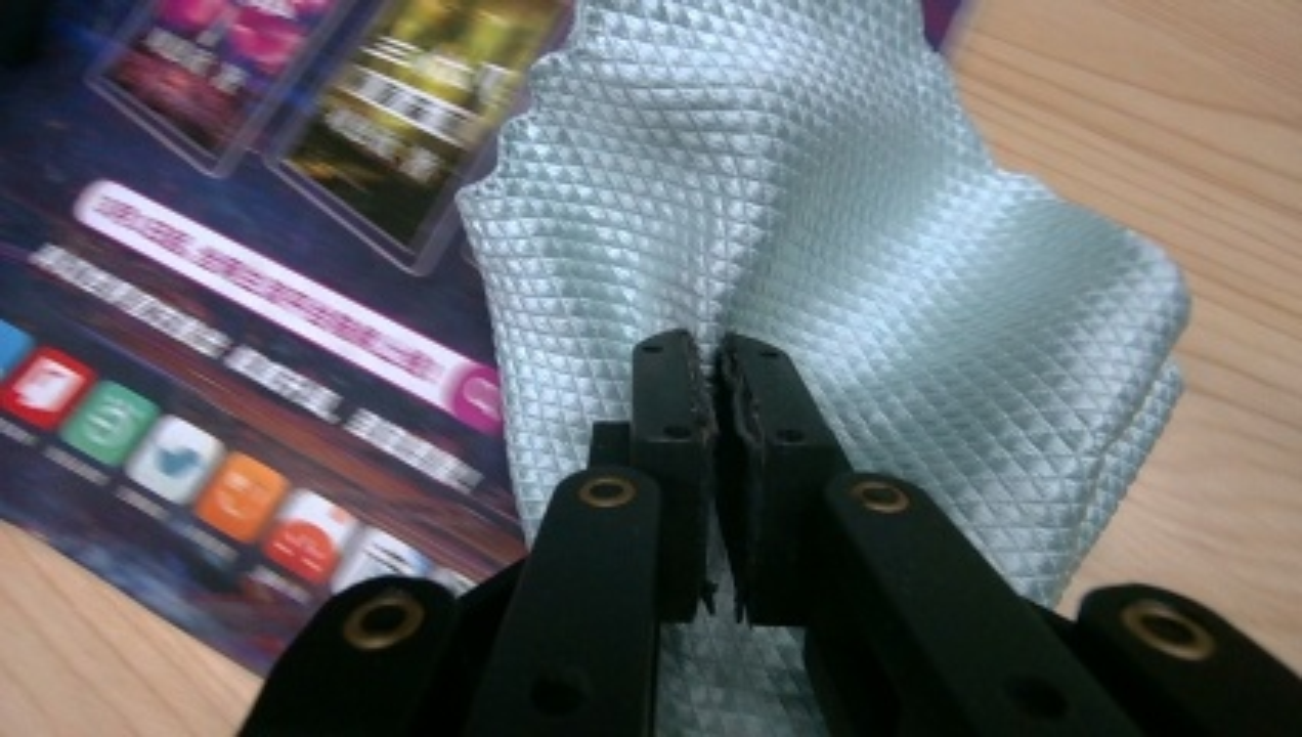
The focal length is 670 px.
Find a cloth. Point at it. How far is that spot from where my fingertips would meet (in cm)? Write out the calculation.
Where the fingertips would meet: pixel (702, 407), depth ≈ 11.2 cm
Cloth: pixel (747, 185), depth ≈ 9.8 cm
Forward = object depth - fingertip depth = 9.8 - 11.2 = -1.4 cm
Right of the fingertips ≈ 0.5 cm
Down from the fingertips ≈ -3.3 cm
Distance = √(forward² + right² + down²) = √((-1.4)² + 0.5² + (-3.3)²) = 3.6 cm
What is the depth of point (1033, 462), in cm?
8.8
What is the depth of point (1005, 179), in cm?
11.7
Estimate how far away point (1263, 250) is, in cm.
12.9
